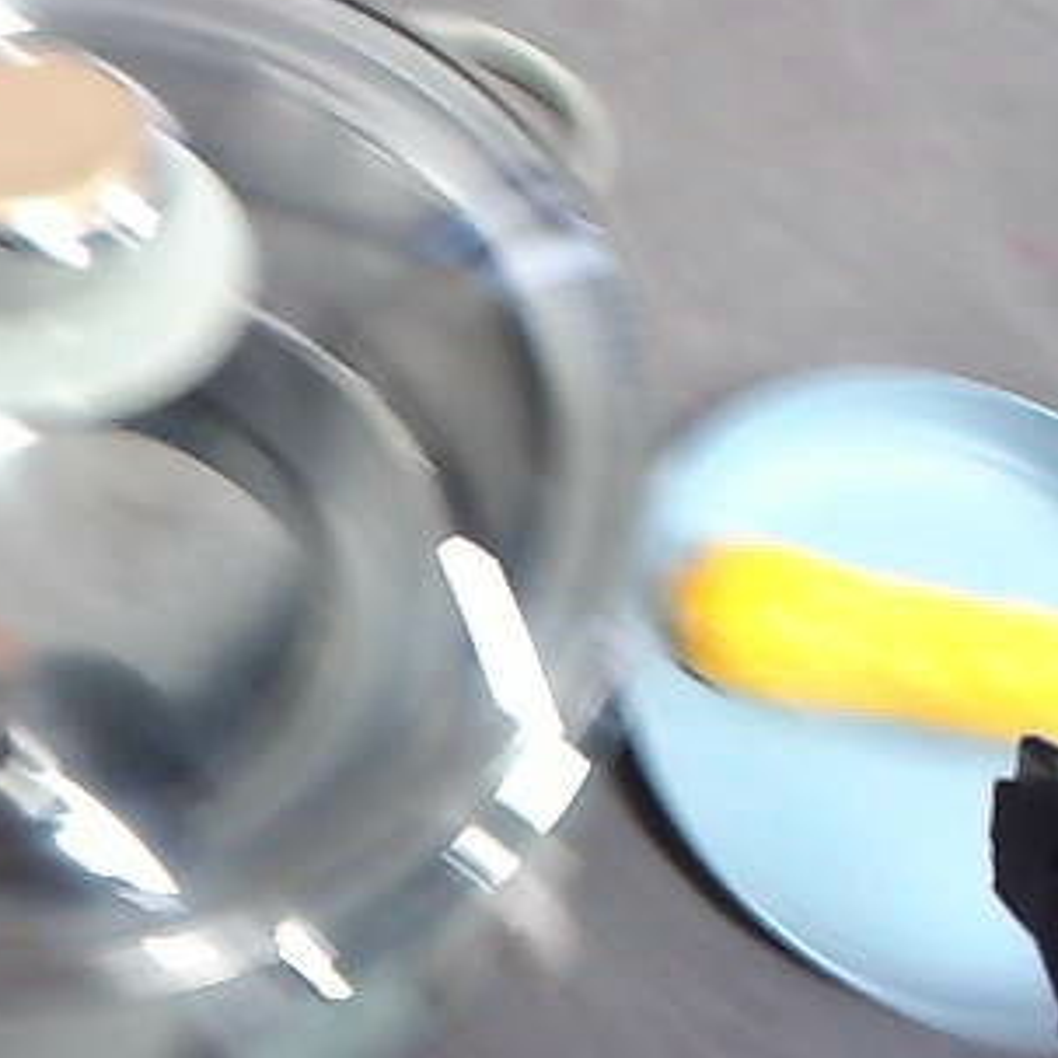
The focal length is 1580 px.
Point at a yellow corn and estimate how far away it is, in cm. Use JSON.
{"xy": [776, 623], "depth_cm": 41.9}
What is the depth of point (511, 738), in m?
0.283
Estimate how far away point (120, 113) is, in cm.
26.2
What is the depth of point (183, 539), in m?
0.403
